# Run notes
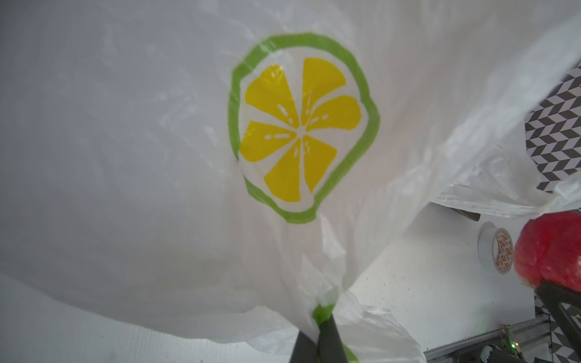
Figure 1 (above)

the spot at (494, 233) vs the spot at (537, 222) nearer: The spot at (537, 222).
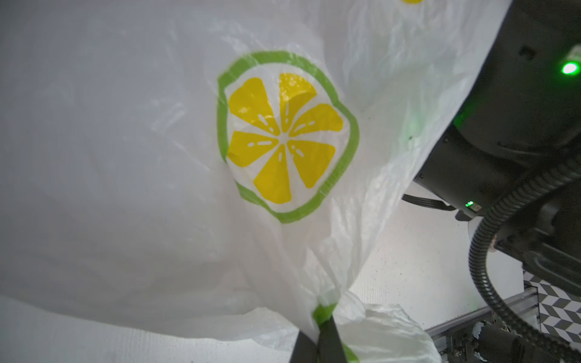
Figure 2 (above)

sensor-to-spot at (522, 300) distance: 0.496 m.
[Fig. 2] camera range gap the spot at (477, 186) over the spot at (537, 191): 0.028 m.
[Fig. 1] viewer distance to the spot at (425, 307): 0.340 m.
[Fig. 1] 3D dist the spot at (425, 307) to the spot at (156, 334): 0.377 m.
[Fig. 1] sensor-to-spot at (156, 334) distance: 0.197 m.
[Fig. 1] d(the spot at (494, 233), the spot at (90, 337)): 0.627 m.
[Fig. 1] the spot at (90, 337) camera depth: 0.179 m.
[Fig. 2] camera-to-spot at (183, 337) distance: 0.207 m.
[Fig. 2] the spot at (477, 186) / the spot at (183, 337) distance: 0.285 m.
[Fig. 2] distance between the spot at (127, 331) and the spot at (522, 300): 0.773 m.
